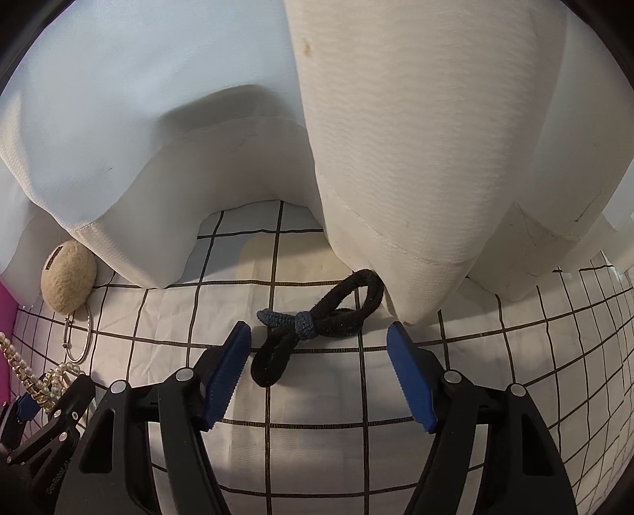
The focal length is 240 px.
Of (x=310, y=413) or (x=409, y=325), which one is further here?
(x=409, y=325)

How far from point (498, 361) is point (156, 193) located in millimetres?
217

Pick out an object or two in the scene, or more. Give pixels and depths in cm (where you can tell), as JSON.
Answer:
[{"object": "blue knot", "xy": [304, 325], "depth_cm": 11.5}, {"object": "pearl clip", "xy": [23, 369]}, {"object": "thin metal ring", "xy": [79, 337]}]

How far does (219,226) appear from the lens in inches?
6.30

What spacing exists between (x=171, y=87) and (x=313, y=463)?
0.18 meters

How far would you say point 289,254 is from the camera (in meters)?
0.15

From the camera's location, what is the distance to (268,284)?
13.9cm

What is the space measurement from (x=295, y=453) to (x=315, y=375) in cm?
4.2

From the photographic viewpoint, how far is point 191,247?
0.15 m

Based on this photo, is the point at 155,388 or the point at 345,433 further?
the point at 345,433

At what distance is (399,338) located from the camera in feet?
0.34

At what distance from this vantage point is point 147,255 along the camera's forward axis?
0.382 feet

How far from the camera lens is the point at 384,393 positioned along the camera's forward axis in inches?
4.20

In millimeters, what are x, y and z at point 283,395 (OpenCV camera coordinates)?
(-17, 61, 108)

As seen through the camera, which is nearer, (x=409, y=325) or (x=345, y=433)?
(x=345, y=433)

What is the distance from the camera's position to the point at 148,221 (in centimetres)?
11.1

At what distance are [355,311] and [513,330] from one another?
0.11 m

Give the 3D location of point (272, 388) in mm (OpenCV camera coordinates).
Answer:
(-23, 58, 110)
